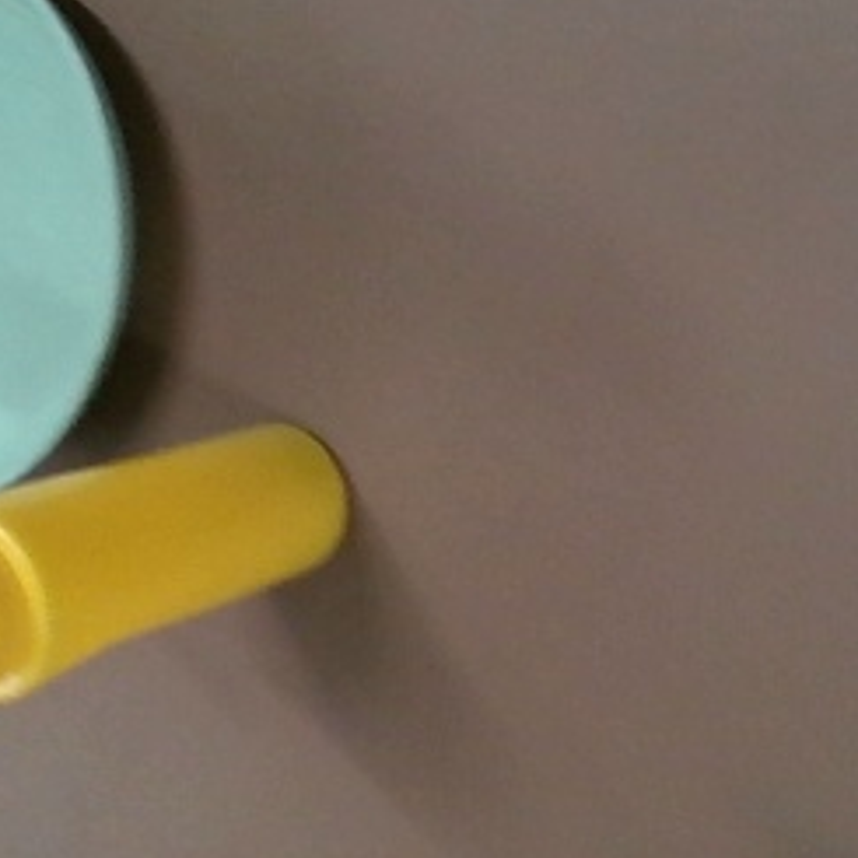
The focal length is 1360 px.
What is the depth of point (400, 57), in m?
0.388
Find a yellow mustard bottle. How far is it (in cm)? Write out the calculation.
Location: (5, 590)
Opposite edges: (35, 479), (70, 665)
Apparent size = sqrt((70 - 35)^2 + (665 - 479)^2) = 189 px
Actual size ≈ 4.5 cm
Depth = focal length * actual size / apparent size = 1360 * 4.5 / 189 = 32.4 cm
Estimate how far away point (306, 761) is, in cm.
44.1
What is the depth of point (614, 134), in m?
0.358
